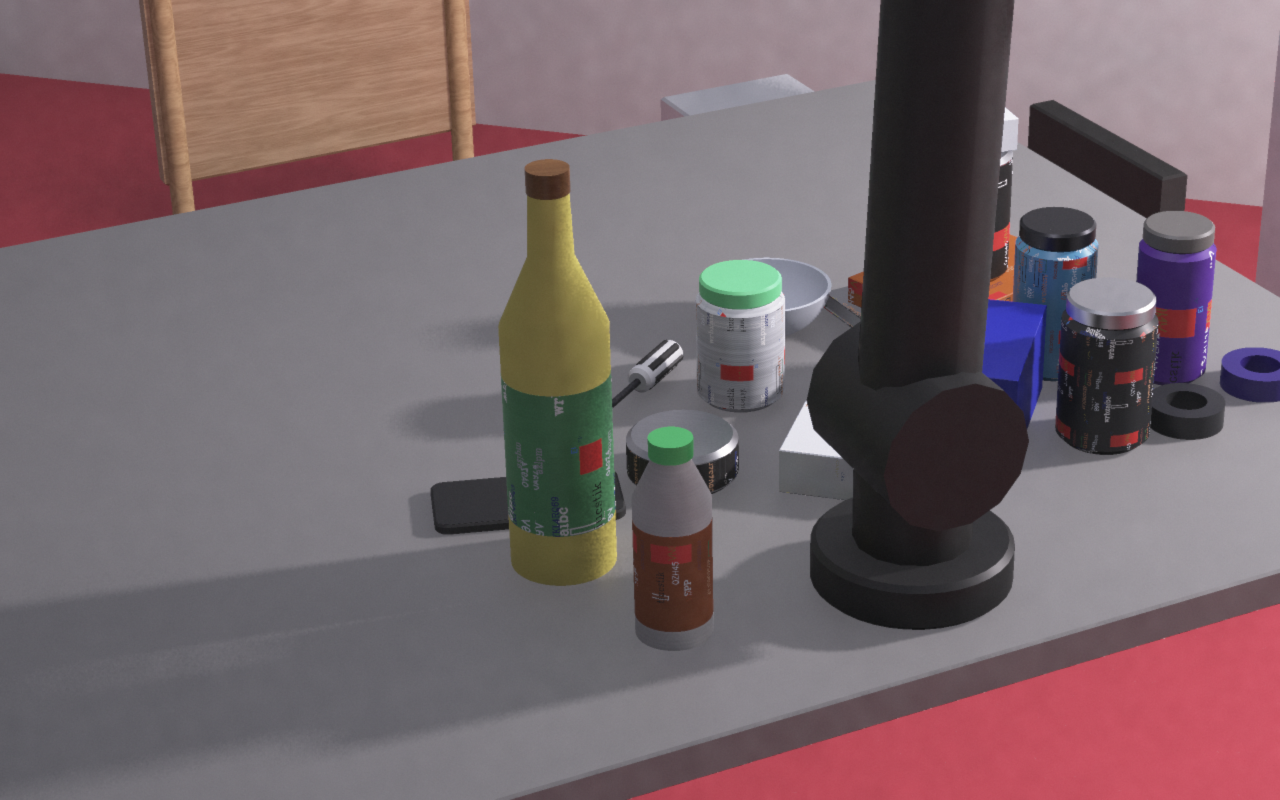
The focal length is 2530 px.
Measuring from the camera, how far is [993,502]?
1.698m

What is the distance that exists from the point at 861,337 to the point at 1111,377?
290mm

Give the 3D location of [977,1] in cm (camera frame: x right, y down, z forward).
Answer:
(20.7, -24.4, 154.8)

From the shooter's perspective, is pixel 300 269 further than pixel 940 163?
Yes

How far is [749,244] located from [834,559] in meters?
0.618

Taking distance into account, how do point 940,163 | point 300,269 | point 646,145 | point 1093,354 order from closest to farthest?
point 940,163, point 1093,354, point 300,269, point 646,145

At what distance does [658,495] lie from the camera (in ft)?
5.426

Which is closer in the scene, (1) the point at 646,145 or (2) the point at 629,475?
(2) the point at 629,475

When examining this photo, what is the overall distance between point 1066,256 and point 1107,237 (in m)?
0.321

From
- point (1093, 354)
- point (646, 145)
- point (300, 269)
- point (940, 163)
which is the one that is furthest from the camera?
point (646, 145)

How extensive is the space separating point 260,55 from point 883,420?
166.9 centimetres

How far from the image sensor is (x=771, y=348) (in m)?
1.983

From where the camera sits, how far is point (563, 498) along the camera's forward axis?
1.746 metres

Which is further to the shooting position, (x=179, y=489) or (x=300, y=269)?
(x=300, y=269)

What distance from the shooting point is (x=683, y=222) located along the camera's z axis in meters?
2.346

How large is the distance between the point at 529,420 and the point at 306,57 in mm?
1550

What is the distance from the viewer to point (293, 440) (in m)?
1.981

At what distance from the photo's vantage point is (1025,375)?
1.919m

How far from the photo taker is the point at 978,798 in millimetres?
2893

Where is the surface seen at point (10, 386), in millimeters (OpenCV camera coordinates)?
(-517, -11, 2076)

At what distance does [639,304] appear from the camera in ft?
7.181

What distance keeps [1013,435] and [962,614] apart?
13.0 centimetres

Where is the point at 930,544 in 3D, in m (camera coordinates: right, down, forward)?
(0.197, 0.098, 1.716)
